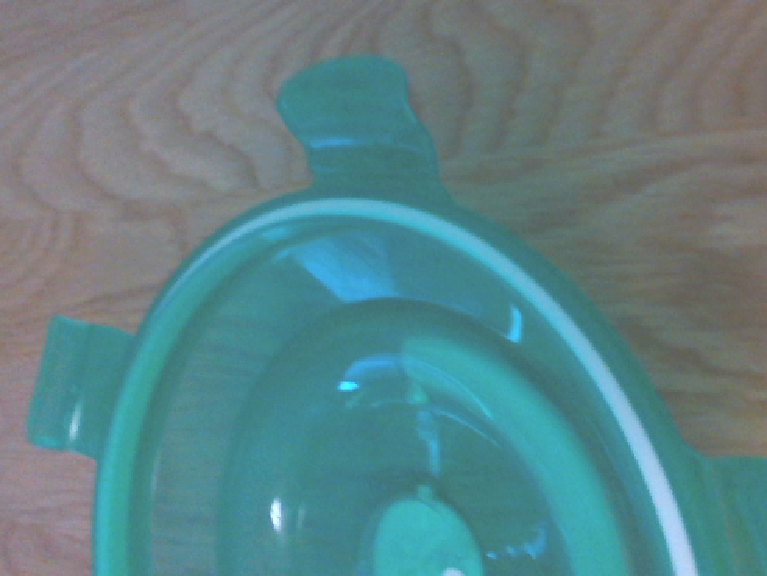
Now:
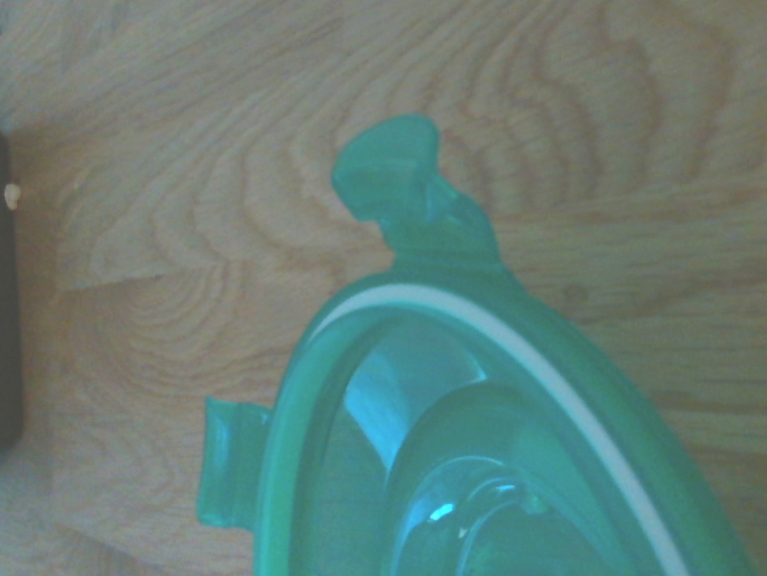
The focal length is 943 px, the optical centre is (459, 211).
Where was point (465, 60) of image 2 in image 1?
[306, 39]
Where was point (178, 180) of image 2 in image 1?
[2, 132]
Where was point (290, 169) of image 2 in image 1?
[129, 126]
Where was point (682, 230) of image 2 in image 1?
[486, 190]
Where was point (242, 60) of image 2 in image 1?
[77, 19]
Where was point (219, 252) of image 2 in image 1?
[48, 202]
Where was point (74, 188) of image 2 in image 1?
out of view
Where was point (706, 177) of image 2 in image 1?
[507, 149]
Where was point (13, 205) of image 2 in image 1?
out of view
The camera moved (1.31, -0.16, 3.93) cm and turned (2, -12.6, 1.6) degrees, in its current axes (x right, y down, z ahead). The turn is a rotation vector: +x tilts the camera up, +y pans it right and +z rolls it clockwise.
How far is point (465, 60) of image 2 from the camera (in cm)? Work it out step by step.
In image 1: (306, 39)
Lens distortion: small
Without the rotation = (306, 39) rotated by (-2, 12.6, -1.6) degrees = (511, 76)
Disparity in x = 511 − 465 = 46 px
Pixels from centre = 511 − 459 = 52 px
Depth = (focal length × move right − pixels from centre × move ahead) ÷ disparity = (943 × 1.31 − 52 × 3.93) ÷ 46 = (1235.33 − 204.36) ÷ 46 = 1030.97 ÷ 46 = 22.4 cm
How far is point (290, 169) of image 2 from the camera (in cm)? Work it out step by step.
In image 1: (129, 126)
Lens distortion: small
Without the rotation = (129, 126) rotated by (-2, 12.6, -1.6) degrees = (347, 169)
Disparity in x = 347 − 290 = 57 px
Pixels from centre = 347 − 459 = -112 px
Depth = (focal length × move right − pixels from centre × move ahead) ÷ disparity = (943 × 1.31 − (-112) × 3.93) ÷ 57 = (1235.33 − (-440.16)) ÷ 57 = 1675.49 ÷ 57 = 29.4 cm
